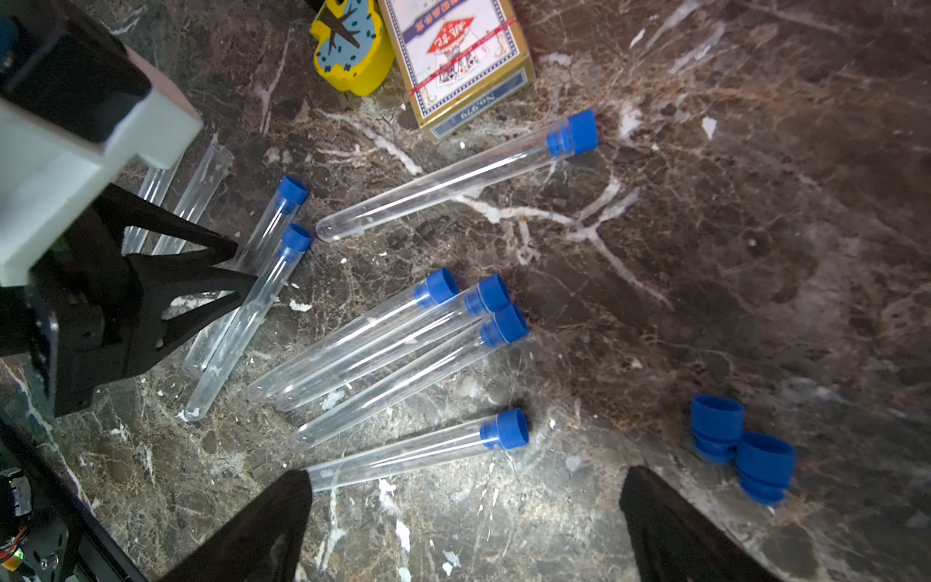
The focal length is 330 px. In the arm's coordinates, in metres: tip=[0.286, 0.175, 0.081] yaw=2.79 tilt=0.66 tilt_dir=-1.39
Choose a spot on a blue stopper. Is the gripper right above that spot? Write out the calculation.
Blue stopper: pixel (505, 431)
Where the gripper would land: (508, 433)
Gap right in the picture ≈ -0.001 m
Gap up in the picture ≈ 0.001 m
Picture right, in the arm's axes = (cos(yaw), sin(yaw)) = (cos(2.79), sin(2.79)) = (-0.939, 0.344)
Picture up, in the arm's axes = (-sin(yaw), cos(yaw)) = (-0.344, -0.939)
Move = gap right · picture right + gap up · picture up = -0.001 · (-0.939, 0.344) + 0.001 · (-0.344, -0.939) = (0.001, -0.001) m
Goal = tip + move = (0.286, 0.175) + (0.001, -0.001) = (0.287, 0.174) m
Distance to move = √(0.001² + (-0.001)²) = 0.001 m
Lined up (within 0.02 m)? 0.001 < 0.02, so yes
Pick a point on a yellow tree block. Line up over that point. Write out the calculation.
Yellow tree block: pixel (354, 57)
Where the gripper would land: (508, 433)
Gap right in the picture ≈ -0.087 m
Gap up in the picture ≈ 0.187 m
Picture right, in the arm's axes = (cos(yaw), sin(yaw)) = (cos(2.79), sin(2.79)) = (-0.939, 0.344)
Picture up, in the arm's axes = (-sin(yaw), cos(yaw)) = (-0.344, -0.939)
Move = gap right · picture right + gap up · picture up = -0.087 · (-0.939, 0.344) + 0.187 · (-0.344, -0.939) = (0.017, -0.206) m
Goal = tip + move = (0.286, 0.175) + (0.017, -0.206) = (0.303, -0.031) m
Distance to move = √(0.017² + (-0.206)²) = 0.207 m
Lined up to begin with (within 0.02 m)? 0.207 ≥ 0.02, so no
